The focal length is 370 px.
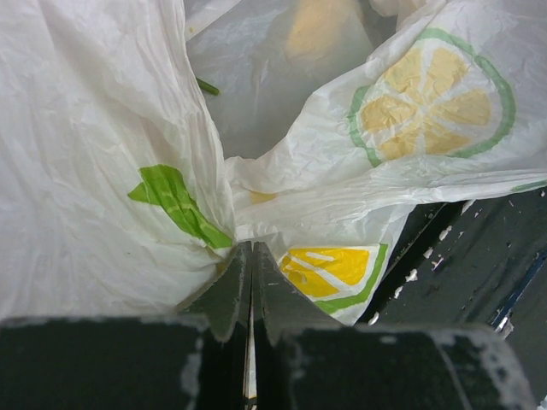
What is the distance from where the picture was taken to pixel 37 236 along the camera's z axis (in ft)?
0.48

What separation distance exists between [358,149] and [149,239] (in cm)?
9.2

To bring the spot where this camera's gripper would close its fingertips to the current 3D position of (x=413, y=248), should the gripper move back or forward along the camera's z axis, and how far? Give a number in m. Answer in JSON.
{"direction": "forward", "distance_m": 0.061}

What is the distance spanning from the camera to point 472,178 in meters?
0.14

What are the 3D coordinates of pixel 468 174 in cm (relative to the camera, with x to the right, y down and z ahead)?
(7.1, -1.1, 13.8)

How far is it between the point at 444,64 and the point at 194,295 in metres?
0.14

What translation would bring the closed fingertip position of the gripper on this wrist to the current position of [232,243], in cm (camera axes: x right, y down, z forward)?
(-0.8, -0.4, -0.3)

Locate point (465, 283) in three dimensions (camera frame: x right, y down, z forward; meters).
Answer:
(0.110, 0.045, 0.216)

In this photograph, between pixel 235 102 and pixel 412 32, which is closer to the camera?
pixel 412 32

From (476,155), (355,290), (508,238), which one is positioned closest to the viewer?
(476,155)

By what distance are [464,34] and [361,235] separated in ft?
0.28

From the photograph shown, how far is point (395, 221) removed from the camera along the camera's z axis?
6.24 inches

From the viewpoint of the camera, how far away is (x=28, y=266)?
0.14m

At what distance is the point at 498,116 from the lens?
14.1 centimetres

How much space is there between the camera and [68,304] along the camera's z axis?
0.15 meters

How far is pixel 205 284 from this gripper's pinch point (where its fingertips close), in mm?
24

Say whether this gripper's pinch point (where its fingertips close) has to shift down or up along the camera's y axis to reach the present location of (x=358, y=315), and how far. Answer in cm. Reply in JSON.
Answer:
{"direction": "down", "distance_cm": 3.2}

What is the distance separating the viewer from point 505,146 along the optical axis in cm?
13.9

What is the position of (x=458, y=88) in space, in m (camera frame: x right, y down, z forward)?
(0.071, -0.045, 0.145)

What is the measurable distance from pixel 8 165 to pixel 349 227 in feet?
0.46

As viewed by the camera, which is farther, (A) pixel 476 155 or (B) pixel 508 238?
(B) pixel 508 238

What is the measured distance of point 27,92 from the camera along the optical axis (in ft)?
0.47

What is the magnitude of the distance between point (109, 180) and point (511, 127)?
0.15 meters

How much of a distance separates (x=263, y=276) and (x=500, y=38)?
0.421 ft

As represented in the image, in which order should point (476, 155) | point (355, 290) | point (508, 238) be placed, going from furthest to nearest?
point (508, 238), point (355, 290), point (476, 155)

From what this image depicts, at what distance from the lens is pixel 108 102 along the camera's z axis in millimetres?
143

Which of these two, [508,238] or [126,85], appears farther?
[508,238]
